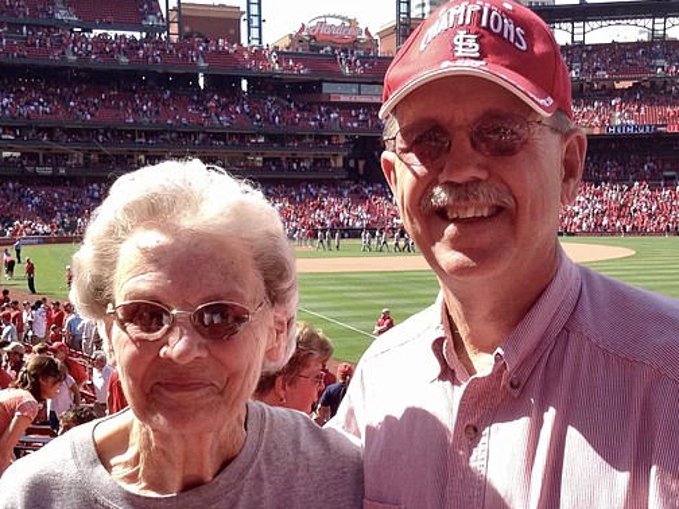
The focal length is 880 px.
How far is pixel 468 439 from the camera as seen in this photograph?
80.6 inches

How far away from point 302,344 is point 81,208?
5435cm

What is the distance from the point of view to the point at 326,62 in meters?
71.6

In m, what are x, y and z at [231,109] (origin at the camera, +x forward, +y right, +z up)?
(66.93, -8.12, 10.84)

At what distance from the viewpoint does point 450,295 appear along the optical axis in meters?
2.30

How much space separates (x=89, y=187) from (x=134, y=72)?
36.0ft

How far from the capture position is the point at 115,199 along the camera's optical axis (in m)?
2.24

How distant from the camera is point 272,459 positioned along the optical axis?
2209mm

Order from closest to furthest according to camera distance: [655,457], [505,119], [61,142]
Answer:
1. [655,457]
2. [505,119]
3. [61,142]

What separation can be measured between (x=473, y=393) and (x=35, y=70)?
6841 centimetres

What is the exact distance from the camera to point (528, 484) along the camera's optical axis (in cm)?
193

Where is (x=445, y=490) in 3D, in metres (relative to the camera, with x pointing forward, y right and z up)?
(2.04, 0.25, -0.56)

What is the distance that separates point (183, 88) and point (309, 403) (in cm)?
6573

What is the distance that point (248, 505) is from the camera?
2106 mm

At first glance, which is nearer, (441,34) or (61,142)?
(441,34)

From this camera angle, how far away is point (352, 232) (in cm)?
5253

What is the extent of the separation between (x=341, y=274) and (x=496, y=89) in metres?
29.5

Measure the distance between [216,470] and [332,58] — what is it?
72.4 metres

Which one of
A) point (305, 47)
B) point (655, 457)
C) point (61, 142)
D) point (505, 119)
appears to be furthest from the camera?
point (305, 47)

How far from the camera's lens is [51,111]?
61247 mm

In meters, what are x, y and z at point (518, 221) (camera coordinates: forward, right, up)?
(2.15, 0.44, 0.08)

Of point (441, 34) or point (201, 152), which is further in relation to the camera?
point (201, 152)

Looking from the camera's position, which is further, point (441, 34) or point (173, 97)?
point (173, 97)
